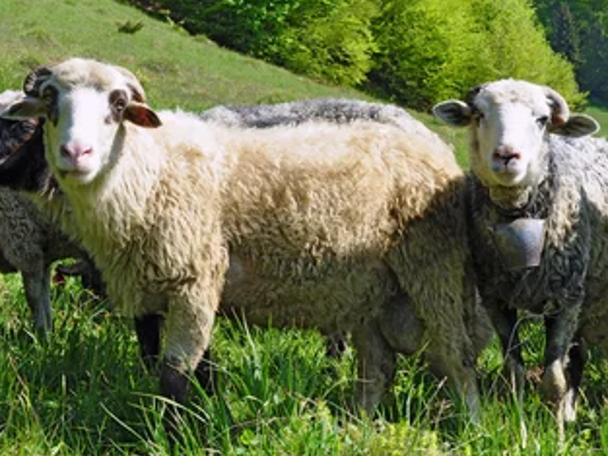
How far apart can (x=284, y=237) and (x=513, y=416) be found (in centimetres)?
133

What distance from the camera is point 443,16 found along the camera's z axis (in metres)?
40.3

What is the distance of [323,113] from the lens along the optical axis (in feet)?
23.0

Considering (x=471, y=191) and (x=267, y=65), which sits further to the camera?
(x=267, y=65)

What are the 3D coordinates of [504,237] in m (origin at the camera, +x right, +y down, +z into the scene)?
(1.02, 0.05, 4.69)

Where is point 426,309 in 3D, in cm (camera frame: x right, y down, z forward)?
(61, 40, 460)

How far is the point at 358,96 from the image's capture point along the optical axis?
117ft

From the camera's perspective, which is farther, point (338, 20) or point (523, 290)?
point (338, 20)

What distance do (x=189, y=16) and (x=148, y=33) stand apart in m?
8.20

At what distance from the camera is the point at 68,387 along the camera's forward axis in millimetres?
4796

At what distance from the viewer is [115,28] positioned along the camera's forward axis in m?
28.8

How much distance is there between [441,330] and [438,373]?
27 centimetres

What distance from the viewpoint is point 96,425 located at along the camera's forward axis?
4311mm

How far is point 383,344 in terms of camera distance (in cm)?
484

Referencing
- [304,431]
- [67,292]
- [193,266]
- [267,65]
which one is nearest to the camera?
[304,431]

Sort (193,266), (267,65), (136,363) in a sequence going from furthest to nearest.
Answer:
(267,65), (136,363), (193,266)

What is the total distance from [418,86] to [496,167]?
37734 millimetres

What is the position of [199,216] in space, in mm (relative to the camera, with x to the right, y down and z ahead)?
(-477, -55, 4335)

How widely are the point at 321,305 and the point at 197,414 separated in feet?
2.65

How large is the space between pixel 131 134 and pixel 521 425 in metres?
2.17

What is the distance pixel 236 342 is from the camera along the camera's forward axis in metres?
5.25

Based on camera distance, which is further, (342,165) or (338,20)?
(338,20)

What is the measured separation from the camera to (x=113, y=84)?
4.16 m
